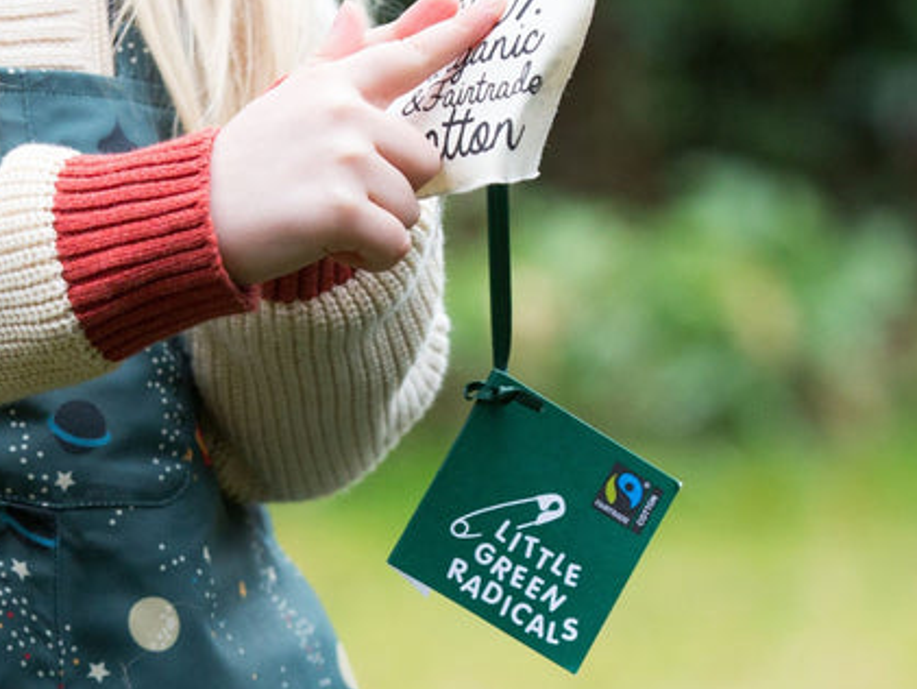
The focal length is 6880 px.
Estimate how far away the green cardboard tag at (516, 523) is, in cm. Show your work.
Edges: (439, 466), (631, 576)
True span ≈ 7.1 cm
Span in pixels = √((631 - 439)² + (576 - 466)²) = 221 px
Depth = focal length × true span / span in pixels = 6880 × 7.1 / 221 = 221.0 cm
